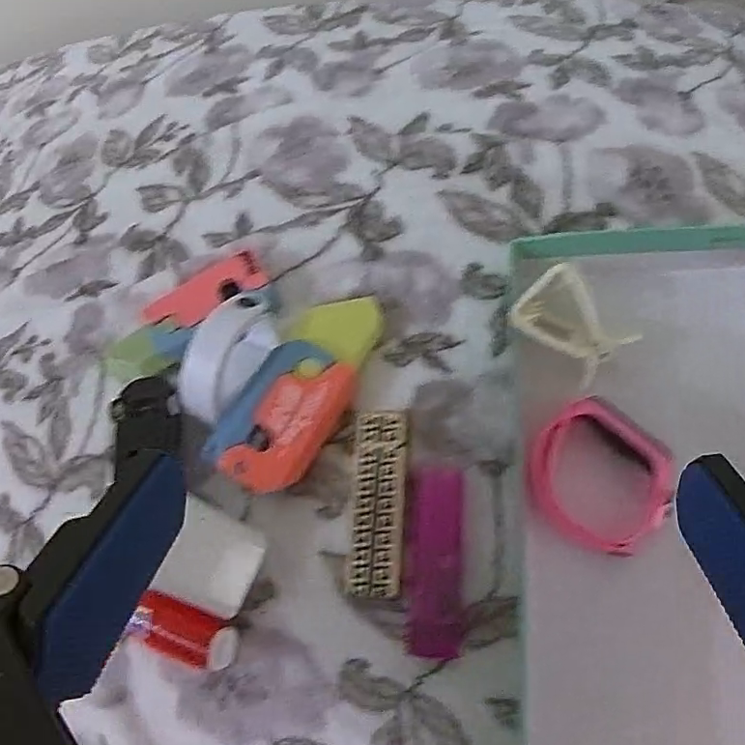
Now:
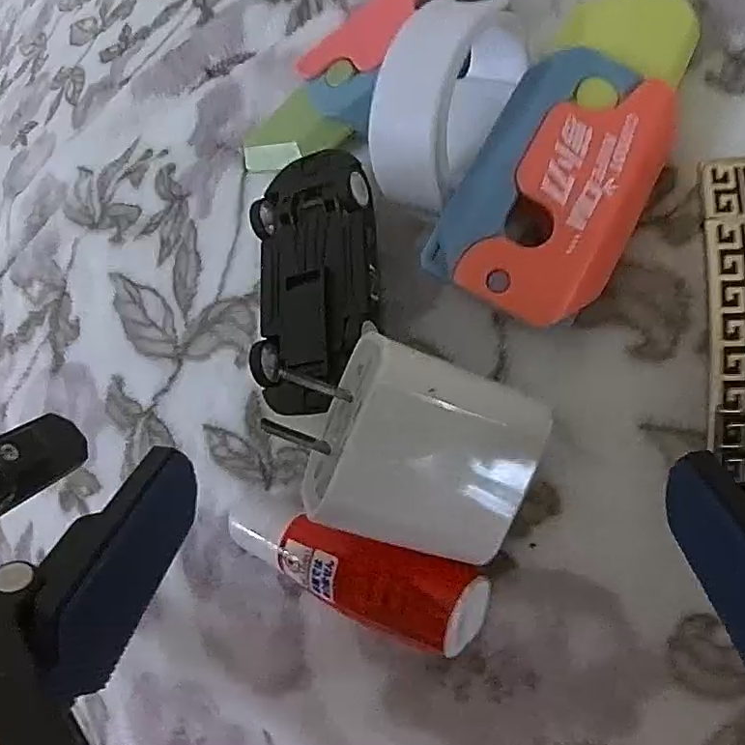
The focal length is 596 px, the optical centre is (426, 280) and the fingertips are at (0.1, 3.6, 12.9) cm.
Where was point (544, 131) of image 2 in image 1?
[273, 389]
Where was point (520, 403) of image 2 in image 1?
[249, 532]
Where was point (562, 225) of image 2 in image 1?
[276, 442]
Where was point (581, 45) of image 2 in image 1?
[303, 339]
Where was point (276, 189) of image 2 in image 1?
[125, 396]
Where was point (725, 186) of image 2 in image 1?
[370, 426]
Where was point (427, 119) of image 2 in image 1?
[211, 378]
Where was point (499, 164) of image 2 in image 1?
[248, 405]
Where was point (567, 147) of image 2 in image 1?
[286, 399]
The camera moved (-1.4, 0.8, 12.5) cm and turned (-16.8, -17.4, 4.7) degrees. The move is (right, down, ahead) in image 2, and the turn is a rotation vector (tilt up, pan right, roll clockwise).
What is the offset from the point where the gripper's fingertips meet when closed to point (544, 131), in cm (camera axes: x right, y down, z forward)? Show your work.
Same point in image 1: (273, 389)
Lens distortion: too large to triangulate
Depth by eye ~ 13.6 cm
Right of the camera = (x - centre x) * depth / focal length = (544 - 426) * 13.6 / 596 = 2.7 cm
Down from the camera = (y - centre y) * depth / focal length = (131 - 280) * 13.6 / 596 = -3.4 cm
Offset = (right, down, depth) - fingertips = (2.7, -3.4, 13.6) - (0.1, 3.6, 12.9) = (2.6, -7.0, 0.7) cm
Is that point where the fingertips would close? no
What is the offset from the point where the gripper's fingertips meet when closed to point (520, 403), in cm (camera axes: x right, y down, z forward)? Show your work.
Same point in image 1: (249, 532)
Lens distortion: too large to triangulate
Depth by eye ~ 12.6 cm
Right of the camera = (x - centre x) * depth / focal length = (520 - 426) * 12.6 / 596 = 2.0 cm
Down from the camera = (y - centre y) * depth / focal length = (403 - 280) * 12.6 / 596 = 2.6 cm
Offset = (right, down, depth) - fingertips = (2.0, 2.6, 12.6) - (0.1, 3.6, 12.9) = (1.9, -1.0, -0.3) cm
Is that point where the fingertips would close? maybe
